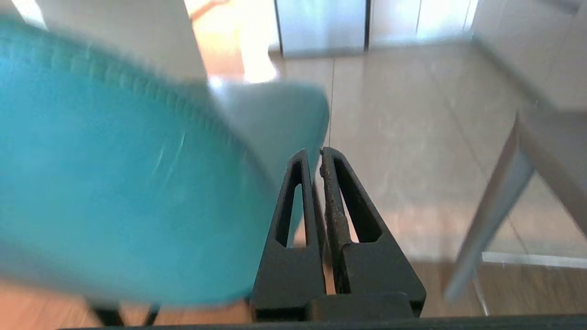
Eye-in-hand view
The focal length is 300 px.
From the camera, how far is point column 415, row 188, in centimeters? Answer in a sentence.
Point column 415, row 188 is at a depth of 109 cm.
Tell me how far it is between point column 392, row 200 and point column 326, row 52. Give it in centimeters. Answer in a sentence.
A straight line from point column 392, row 200 to point column 326, row 52 would be 148 cm long.
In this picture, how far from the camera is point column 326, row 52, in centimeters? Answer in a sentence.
The depth of point column 326, row 52 is 217 cm.
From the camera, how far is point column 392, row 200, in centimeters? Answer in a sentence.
Point column 392, row 200 sits 106 cm from the camera.
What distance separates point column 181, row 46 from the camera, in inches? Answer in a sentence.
The camera sees point column 181, row 46 at a depth of 40 in.
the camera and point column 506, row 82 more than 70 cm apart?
yes
